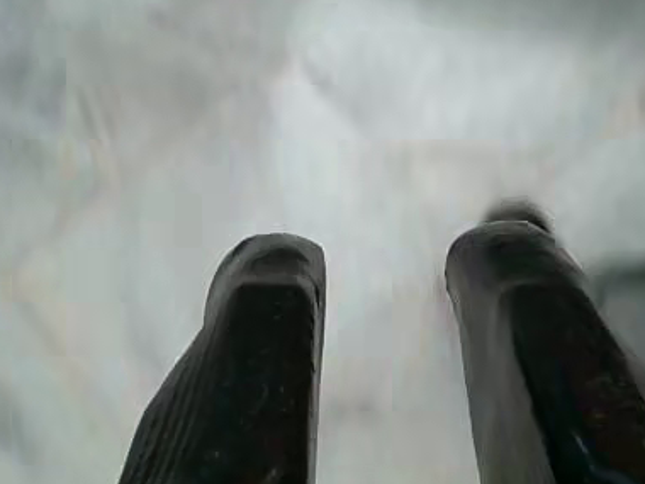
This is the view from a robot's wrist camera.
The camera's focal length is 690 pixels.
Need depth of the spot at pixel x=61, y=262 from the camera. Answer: about 707 millimeters
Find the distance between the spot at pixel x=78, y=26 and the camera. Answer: about 695 millimeters
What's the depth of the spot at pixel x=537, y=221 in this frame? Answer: about 618 millimeters
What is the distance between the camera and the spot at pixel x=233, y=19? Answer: about 665 millimeters
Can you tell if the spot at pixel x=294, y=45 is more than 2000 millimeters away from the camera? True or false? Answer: false
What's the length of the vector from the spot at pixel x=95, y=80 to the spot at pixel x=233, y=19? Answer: about 153 millimeters
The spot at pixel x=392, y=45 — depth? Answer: about 637 millimeters
